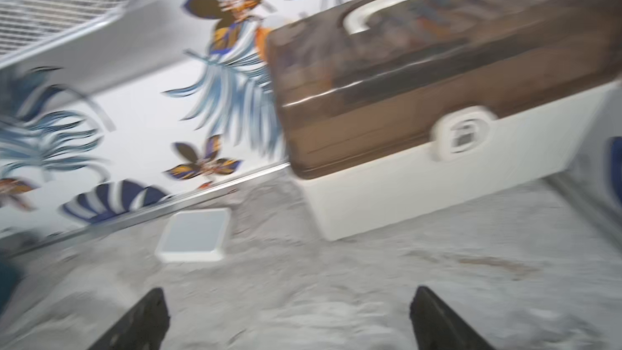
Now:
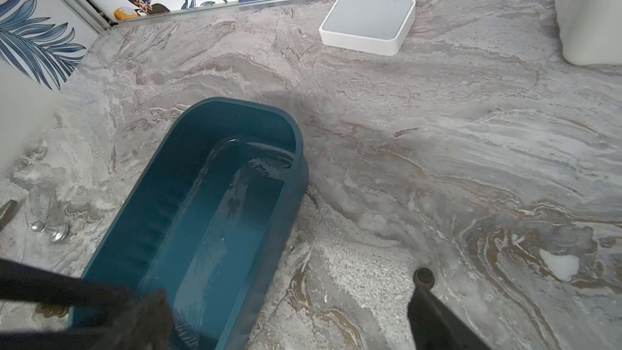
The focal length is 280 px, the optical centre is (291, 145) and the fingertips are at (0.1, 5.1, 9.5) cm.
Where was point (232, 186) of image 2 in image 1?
out of view
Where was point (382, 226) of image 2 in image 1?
out of view
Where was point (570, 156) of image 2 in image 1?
[343, 319]
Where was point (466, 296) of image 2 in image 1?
out of view
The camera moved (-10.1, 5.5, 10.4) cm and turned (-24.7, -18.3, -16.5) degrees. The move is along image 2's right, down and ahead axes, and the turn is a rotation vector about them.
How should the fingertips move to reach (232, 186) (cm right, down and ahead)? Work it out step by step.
Same point in image 1: out of view, so can't triangulate
Depth by eye ≈ 32.7 cm
Right of the camera ≈ -6.9 cm
Down from the camera ≈ 4.5 cm
From the fingertips = (right, down, depth) - fingertips = (-6.9, 4.5, 32.7) - (0.1, 5.1, 9.5) = (-7.0, -0.6, 23.2) cm
Would closing now pinch that exact spot? no
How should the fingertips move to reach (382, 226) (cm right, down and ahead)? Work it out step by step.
Same point in image 1: out of view, so can't triangulate
Depth by eye ≈ 25.2 cm
Right of the camera ≈ 8.2 cm
Down from the camera ≈ 6.8 cm
From the fingertips = (right, down, depth) - fingertips = (8.2, 6.8, 25.2) - (0.1, 5.1, 9.5) = (8.1, 1.7, 15.7) cm
Would closing now pinch that exact spot? no
